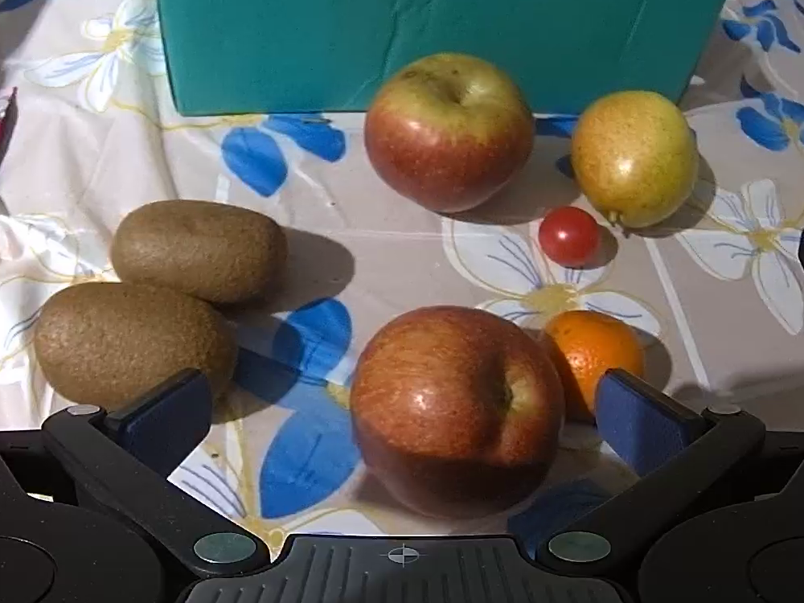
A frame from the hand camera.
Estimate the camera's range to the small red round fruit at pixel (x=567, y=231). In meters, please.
0.248 m
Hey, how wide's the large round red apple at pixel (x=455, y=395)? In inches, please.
2.5 in
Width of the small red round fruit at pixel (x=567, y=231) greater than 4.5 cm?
No
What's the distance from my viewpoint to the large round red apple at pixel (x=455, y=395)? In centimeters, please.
15.6 cm
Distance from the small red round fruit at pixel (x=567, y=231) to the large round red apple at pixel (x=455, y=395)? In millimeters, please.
116 mm
